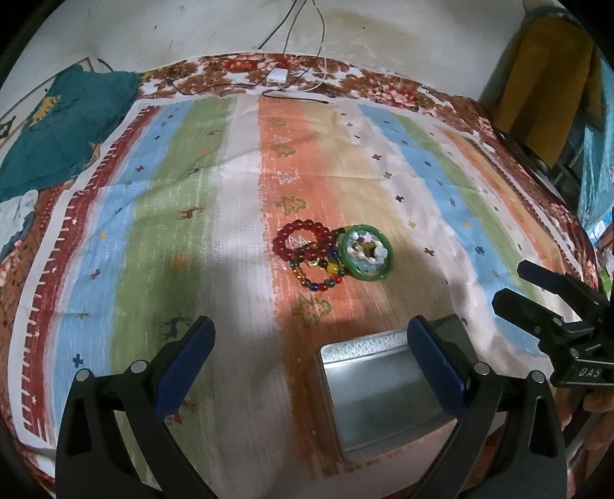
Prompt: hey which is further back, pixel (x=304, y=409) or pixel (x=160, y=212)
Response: Pixel (x=160, y=212)

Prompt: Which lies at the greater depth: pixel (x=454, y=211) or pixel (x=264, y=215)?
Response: Pixel (x=454, y=211)

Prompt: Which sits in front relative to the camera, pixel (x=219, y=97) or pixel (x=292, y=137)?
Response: Pixel (x=292, y=137)

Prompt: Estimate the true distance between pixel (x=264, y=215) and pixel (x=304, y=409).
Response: About 235 mm

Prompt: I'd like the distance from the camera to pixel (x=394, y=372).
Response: About 210 mm

